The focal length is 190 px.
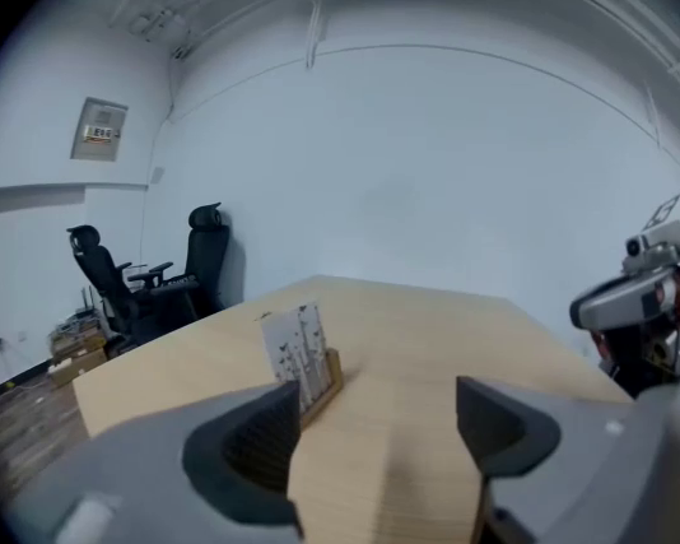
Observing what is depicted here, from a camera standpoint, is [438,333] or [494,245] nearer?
[438,333]

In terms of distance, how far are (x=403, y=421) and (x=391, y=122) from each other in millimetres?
1087

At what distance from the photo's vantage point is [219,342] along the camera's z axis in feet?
1.144

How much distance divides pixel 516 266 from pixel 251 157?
1554mm

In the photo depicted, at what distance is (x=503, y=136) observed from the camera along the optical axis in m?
0.603

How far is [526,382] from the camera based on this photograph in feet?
0.681

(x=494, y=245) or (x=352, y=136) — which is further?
(x=352, y=136)

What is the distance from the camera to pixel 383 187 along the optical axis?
2.760 feet

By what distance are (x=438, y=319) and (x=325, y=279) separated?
1.845 ft

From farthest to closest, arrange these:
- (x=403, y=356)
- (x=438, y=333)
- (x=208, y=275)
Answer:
(x=208, y=275)
(x=438, y=333)
(x=403, y=356)

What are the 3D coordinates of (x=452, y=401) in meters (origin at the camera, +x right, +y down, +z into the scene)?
(0.155, 0.185, 0.207)

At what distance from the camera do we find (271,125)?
0.986 m

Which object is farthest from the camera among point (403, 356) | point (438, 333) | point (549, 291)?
point (549, 291)

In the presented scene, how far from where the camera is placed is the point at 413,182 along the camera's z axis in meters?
0.792

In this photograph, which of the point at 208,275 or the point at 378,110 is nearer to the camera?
the point at 378,110

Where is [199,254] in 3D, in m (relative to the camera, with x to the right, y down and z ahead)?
(-0.894, -0.123, 1.118)

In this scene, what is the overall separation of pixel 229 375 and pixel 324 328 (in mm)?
224

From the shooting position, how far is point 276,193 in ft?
3.396

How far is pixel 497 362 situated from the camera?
27.8 cm

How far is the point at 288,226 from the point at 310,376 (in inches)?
36.98

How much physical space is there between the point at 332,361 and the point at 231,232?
1.235 m

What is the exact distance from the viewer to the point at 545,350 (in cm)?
27.9

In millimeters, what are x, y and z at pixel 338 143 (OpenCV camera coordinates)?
(-26, -643, 880)
